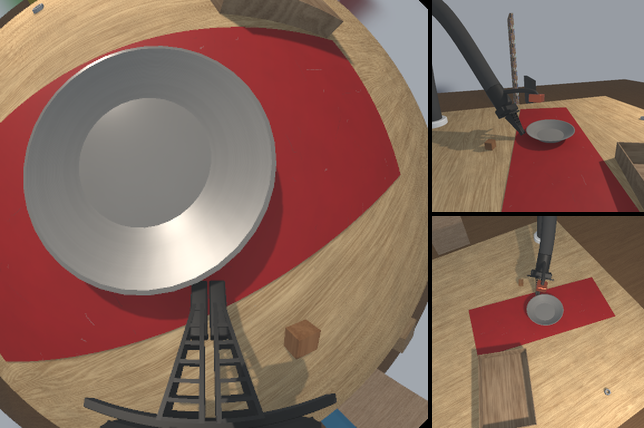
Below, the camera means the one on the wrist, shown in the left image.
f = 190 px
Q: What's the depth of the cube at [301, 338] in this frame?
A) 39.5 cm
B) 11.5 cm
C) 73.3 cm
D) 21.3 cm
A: B
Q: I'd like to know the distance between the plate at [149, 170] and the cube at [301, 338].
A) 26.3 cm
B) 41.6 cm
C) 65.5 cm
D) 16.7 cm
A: D
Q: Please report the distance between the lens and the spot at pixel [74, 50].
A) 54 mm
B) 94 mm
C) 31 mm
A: B
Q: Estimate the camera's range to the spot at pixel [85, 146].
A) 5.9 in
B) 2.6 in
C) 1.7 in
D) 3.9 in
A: D
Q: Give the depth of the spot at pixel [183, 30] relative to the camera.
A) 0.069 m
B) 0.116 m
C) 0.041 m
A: B
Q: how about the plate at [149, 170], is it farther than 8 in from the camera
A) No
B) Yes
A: A
